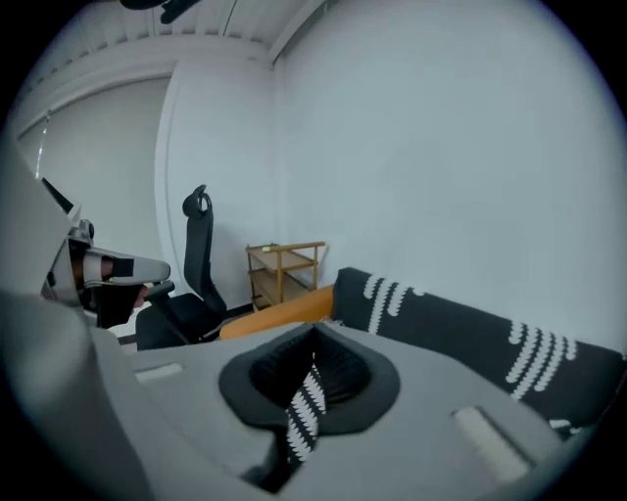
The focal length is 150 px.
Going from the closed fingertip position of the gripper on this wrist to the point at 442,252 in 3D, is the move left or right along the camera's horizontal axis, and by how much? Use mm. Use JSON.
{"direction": "right", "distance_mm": 496}

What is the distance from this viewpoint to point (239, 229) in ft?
3.955

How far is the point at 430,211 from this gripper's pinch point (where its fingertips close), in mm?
616

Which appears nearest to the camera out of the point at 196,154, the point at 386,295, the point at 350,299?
the point at 386,295

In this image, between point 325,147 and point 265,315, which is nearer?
point 265,315

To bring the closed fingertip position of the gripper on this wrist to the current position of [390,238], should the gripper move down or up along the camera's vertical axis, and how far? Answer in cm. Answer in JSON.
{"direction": "up", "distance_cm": 10.7}

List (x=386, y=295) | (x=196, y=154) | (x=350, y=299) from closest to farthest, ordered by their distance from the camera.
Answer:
(x=386, y=295) < (x=350, y=299) < (x=196, y=154)

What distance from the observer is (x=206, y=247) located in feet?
2.136

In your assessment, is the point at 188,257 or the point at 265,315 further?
the point at 188,257

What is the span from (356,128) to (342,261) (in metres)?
0.736

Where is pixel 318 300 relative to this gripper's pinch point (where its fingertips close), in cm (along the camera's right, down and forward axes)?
(4.1, 20.4, 62.9)

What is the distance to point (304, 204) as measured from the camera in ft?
3.448

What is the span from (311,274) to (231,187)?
962mm

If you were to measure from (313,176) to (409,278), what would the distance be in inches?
32.63

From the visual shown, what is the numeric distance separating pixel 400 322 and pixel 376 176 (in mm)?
644

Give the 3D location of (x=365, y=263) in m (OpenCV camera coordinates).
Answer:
(0.275, 0.068, 0.737)

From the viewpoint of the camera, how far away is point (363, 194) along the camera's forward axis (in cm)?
68.6

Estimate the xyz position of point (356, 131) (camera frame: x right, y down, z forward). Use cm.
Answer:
(22.8, -61.7, 63.8)

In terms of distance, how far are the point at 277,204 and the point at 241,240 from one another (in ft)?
1.514

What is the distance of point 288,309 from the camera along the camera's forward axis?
2.172ft

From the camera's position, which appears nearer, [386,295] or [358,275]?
[386,295]

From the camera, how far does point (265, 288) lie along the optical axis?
105.3 centimetres

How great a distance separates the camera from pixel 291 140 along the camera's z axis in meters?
1.052

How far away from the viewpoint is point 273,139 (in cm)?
119.7

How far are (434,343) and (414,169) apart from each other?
2.206ft

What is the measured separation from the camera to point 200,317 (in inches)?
28.00

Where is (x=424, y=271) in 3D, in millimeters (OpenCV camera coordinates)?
(454, 85, 517)
